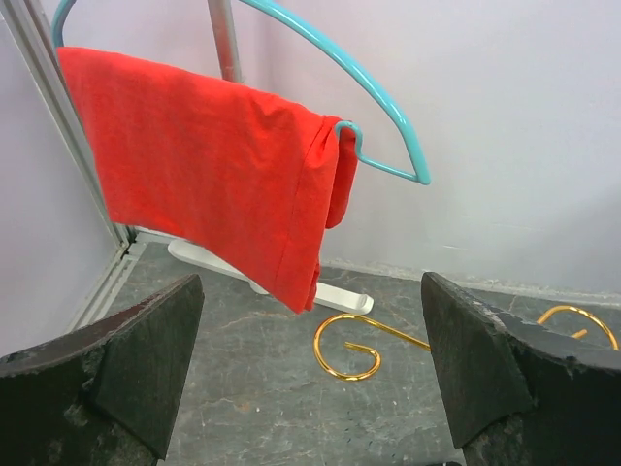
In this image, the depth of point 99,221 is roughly 67.1 centimeters.
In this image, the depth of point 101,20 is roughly 46.8 centimeters.
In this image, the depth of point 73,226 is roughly 60.8 centimeters.
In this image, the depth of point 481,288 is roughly 67.0 centimeters.
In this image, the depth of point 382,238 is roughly 63.1 centimeters.
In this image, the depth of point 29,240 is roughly 53.0 centimeters.
